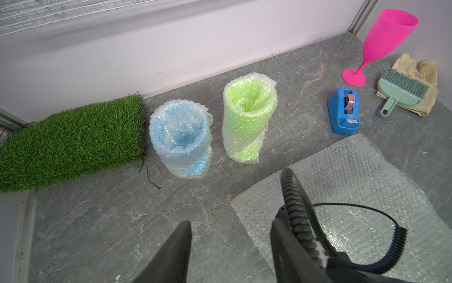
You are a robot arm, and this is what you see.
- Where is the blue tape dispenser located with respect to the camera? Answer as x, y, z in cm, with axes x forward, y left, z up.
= (42.6, -31.3, 9.8)
